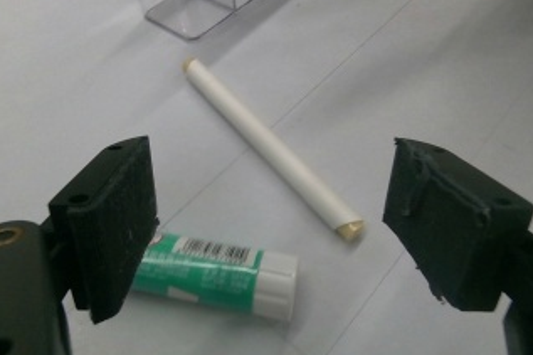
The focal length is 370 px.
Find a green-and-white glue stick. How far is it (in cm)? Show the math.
Location: (222, 273)
Edges: (210, 304), (223, 243)
Size in the image = √((223 − 210)² + (304 − 243)²) = 62 px
Actual size ≈ 2.4 cm
Depth = focal length × actual size / size in the image = 370 × 2.4 / 62 = 14.3 cm
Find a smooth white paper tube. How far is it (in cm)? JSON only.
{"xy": [269, 150], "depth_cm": 18.3}
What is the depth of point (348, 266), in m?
0.158
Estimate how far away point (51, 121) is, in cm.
22.2
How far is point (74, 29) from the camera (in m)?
0.271
